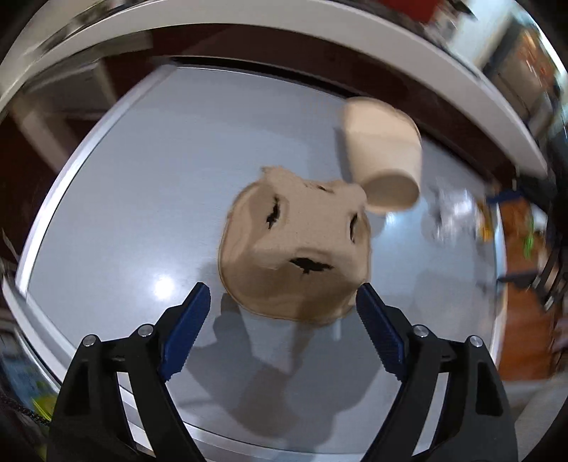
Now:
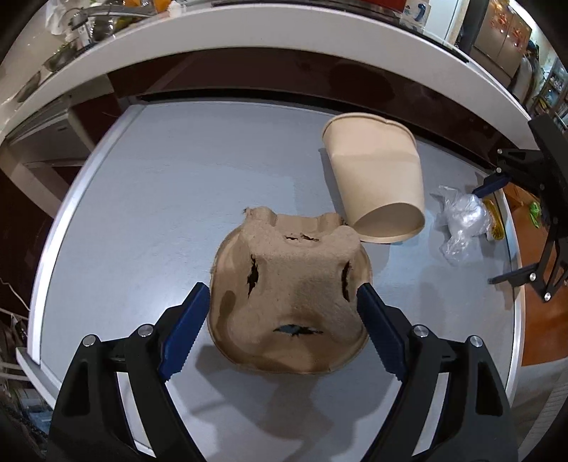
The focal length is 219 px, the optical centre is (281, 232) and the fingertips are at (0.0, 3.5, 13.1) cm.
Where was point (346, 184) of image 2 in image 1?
[356, 155]
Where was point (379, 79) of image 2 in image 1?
[397, 81]
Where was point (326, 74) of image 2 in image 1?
[349, 68]
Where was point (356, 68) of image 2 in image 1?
[377, 68]
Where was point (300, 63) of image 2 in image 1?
[328, 54]
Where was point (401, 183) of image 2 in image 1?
[404, 161]
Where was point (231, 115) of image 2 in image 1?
[259, 87]
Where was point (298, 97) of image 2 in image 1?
[322, 83]
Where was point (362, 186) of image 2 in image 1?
[370, 157]
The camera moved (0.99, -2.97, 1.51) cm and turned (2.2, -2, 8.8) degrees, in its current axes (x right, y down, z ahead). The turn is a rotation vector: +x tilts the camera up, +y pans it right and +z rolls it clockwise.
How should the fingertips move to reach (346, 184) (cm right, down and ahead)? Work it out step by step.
In image 1: (356, 155)
Lens distortion: too large to triangulate
Estimated depth ≈ 13.3 cm
Right of the camera ≈ 4.1 cm
Down from the camera ≈ -3.0 cm
From the fingertips = (right, down, depth) - fingertips = (4.1, -3.0, 13.3) - (0.0, 3.5, 13.1) = (4.1, -6.5, 0.2) cm
Between the fingers? no
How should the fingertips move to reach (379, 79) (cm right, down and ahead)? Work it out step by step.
In image 1: (397, 81)
Lens distortion: too large to triangulate
Estimated depth ≈ 15.2 cm
Right of the camera ≈ 9.1 cm
Down from the camera ≈ -14.3 cm
From the fingertips = (right, down, depth) - fingertips = (9.1, -14.3, 15.2) - (0.0, 3.5, 13.1) = (9.1, -17.8, 2.1) cm
Between the fingers? no
